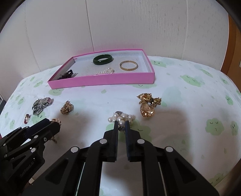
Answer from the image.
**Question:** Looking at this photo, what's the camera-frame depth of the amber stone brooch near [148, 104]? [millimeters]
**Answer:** 159 millimeters.

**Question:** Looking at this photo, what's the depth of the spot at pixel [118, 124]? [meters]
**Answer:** 0.111 meters.

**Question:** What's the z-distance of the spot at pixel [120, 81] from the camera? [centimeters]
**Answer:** 20.3 centimeters.

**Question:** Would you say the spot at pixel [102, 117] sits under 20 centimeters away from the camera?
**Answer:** Yes.

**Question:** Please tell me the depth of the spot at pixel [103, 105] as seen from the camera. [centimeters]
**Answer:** 17.1 centimeters.

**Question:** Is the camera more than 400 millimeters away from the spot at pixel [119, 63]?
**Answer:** No.

